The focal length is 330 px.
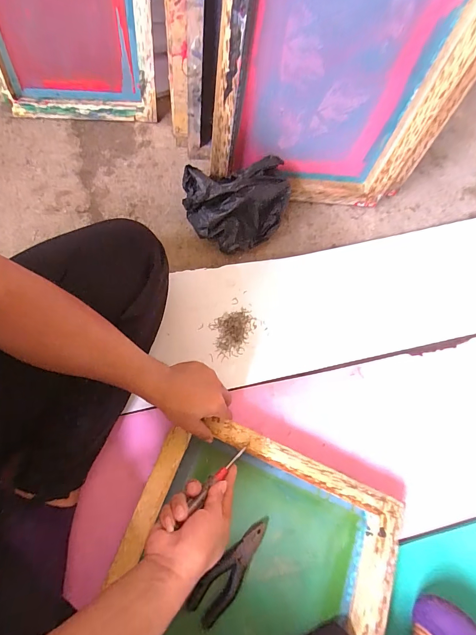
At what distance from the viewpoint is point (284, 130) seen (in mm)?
604

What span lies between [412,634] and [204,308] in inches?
21.39

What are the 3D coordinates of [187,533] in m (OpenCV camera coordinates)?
(-0.062, 0.248, 0.393)

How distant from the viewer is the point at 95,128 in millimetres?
720

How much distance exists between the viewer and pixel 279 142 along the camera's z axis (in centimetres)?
63.2

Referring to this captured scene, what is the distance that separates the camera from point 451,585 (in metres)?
0.532

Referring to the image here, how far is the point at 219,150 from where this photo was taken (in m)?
0.605

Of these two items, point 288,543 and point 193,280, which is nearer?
point 288,543

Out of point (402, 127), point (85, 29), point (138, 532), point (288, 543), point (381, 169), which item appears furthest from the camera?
point (85, 29)

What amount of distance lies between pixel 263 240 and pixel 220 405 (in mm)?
343

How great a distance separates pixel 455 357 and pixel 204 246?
512 mm

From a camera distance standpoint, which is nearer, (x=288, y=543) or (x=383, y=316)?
(x=288, y=543)

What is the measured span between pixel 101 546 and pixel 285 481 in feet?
0.964

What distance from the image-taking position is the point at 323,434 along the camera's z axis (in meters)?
0.590

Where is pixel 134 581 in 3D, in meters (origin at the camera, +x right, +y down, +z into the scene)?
(-0.114, 0.280, 0.358)

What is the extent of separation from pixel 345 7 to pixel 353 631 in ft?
2.742

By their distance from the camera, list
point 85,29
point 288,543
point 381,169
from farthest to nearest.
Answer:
point 85,29 → point 381,169 → point 288,543

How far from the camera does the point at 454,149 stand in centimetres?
81.4

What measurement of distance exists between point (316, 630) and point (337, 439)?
9.96 inches

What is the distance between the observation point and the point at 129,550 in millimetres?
460

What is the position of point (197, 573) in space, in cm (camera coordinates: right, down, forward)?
(-4.8, 27.5, 37.0)

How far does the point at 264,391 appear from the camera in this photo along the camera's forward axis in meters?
0.593

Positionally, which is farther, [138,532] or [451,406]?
[451,406]
